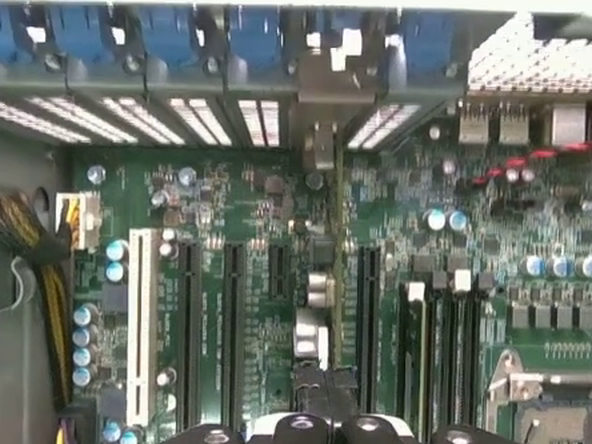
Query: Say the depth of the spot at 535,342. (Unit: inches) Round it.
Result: 10 inches from the camera.
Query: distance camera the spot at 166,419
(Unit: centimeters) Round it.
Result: Estimated at 24 centimeters.
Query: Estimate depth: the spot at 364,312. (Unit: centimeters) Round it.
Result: It's roughly 24 centimeters from the lens.
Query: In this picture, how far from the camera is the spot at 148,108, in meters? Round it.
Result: Estimated at 0.16 meters.
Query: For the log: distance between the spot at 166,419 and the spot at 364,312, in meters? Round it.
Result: Roughly 0.10 meters.
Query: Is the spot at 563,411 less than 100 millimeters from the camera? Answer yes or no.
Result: No
